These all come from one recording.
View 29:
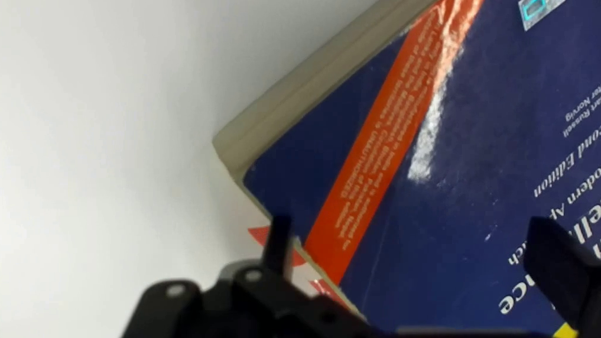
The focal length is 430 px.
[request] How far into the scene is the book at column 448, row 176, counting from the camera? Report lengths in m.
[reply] roughly 0.189 m
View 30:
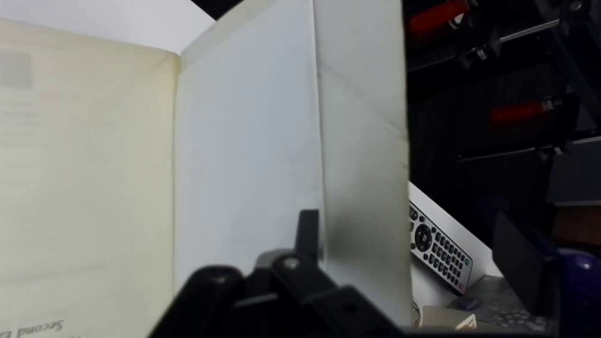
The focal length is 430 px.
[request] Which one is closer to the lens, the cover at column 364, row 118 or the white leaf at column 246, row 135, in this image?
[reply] the cover
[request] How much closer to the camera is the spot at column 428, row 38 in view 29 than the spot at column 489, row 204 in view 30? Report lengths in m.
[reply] 1.851 m
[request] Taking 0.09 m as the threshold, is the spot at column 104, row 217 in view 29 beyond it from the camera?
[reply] yes
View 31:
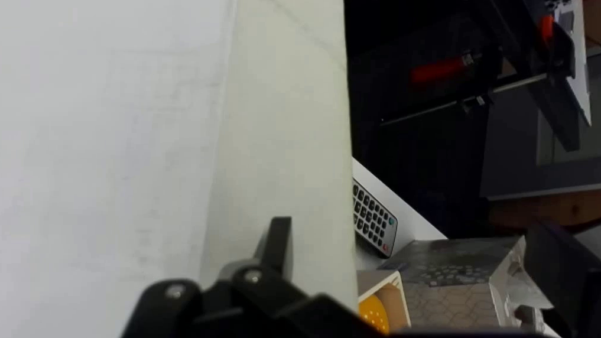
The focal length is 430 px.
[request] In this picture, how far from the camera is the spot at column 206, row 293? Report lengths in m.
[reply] roughly 0.116 m
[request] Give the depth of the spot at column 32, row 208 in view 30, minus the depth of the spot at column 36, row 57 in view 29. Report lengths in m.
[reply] 0.068 m
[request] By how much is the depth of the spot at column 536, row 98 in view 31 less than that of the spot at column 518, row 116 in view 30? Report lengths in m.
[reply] 0.102 m
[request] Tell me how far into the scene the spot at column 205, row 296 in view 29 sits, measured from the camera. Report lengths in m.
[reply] roughly 0.114 m
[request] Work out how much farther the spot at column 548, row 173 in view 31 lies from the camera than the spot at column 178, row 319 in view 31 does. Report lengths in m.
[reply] roughly 2.493 m
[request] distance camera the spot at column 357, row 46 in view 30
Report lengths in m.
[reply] roughly 0.169 m
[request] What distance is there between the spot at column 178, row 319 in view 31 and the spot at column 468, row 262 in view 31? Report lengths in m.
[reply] roughly 0.387 m
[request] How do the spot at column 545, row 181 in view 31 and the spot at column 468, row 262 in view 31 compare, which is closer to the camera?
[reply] the spot at column 468, row 262 in view 31
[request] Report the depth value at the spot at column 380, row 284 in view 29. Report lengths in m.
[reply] roughly 0.190 m
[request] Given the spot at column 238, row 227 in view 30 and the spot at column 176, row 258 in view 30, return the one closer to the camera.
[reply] the spot at column 238, row 227 in view 30
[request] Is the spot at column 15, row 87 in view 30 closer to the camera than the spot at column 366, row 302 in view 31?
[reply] yes
